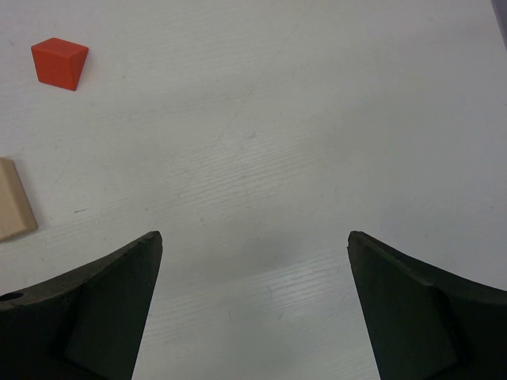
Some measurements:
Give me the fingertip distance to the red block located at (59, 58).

0.208 metres.

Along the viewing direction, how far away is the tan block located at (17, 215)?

0.224 metres.

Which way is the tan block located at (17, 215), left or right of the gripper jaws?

Left.

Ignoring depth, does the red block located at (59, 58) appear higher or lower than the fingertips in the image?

Higher.

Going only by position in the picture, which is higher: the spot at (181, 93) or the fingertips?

The spot at (181, 93).

